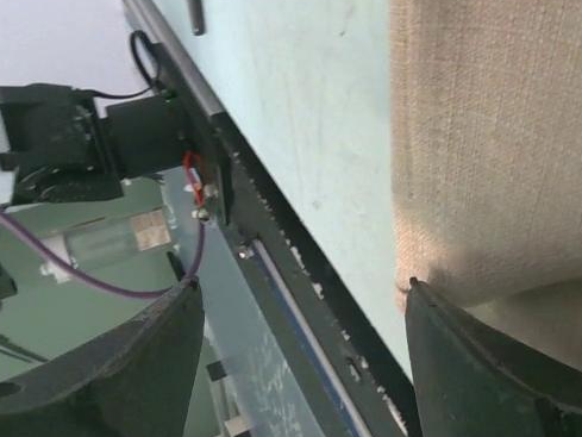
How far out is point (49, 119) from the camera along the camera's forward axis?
0.381 meters

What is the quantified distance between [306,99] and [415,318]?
0.391 feet

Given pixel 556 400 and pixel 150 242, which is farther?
pixel 150 242

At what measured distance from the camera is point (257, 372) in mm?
513

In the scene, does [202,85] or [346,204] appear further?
[202,85]

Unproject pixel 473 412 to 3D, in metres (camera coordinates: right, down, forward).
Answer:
(0.032, 0.034, 0.088)

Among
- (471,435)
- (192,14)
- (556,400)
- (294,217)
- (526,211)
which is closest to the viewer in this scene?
(556,400)

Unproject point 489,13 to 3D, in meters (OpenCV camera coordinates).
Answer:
(0.041, -0.042, 0.105)

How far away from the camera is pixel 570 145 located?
0.321ft

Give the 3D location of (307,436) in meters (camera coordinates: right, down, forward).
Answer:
(0.013, 0.165, 0.383)

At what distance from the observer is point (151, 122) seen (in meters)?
0.418

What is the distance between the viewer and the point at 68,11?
0.644 m

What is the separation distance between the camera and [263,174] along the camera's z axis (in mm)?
326

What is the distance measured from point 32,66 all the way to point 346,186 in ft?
1.992

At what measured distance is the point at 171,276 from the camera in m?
1.026

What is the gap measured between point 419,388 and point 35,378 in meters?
0.088

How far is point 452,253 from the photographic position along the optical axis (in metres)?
0.137

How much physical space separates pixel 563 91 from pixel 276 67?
162 mm

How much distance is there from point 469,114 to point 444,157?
14 millimetres

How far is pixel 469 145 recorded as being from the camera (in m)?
0.120

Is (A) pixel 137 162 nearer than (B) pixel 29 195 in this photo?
No

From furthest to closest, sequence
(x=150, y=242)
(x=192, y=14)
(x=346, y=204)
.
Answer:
1. (x=150, y=242)
2. (x=192, y=14)
3. (x=346, y=204)

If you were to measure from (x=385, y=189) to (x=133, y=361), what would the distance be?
0.113 meters
